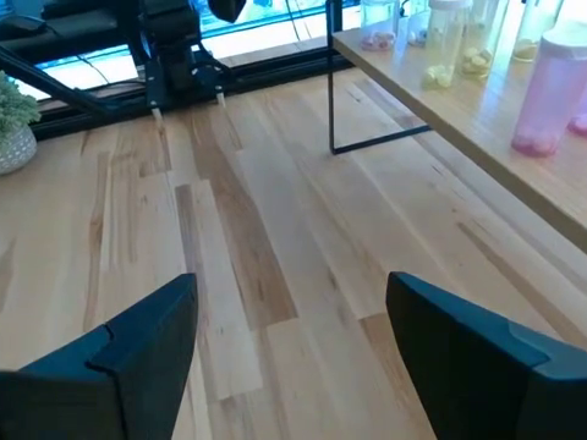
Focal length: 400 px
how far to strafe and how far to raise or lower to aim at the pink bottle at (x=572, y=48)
135 millimetres right; 67 millimetres up
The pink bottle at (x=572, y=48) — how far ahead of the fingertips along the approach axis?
Approx. 105 millimetres
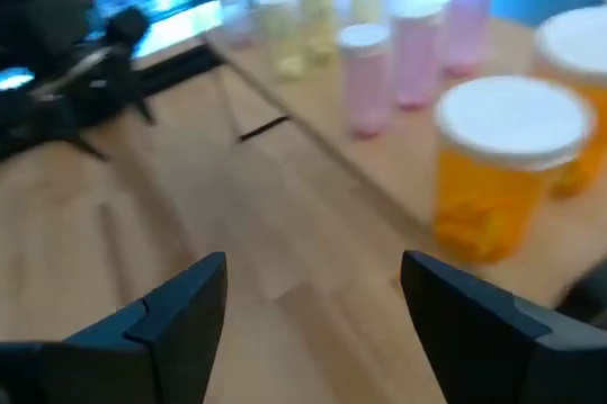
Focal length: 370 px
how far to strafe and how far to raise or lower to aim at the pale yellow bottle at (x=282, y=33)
14 millimetres left; 80 millimetres up
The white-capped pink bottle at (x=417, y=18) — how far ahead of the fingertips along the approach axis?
Approx. 124 millimetres
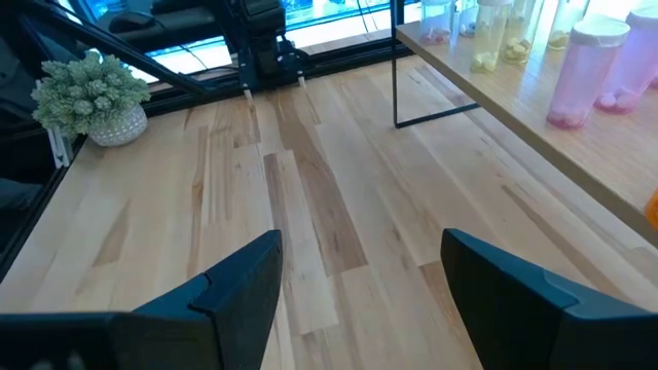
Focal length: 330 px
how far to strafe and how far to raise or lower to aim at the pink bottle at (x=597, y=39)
134 millimetres right; 68 millimetres up
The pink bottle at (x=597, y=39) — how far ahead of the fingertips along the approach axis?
Approx. 105 millimetres
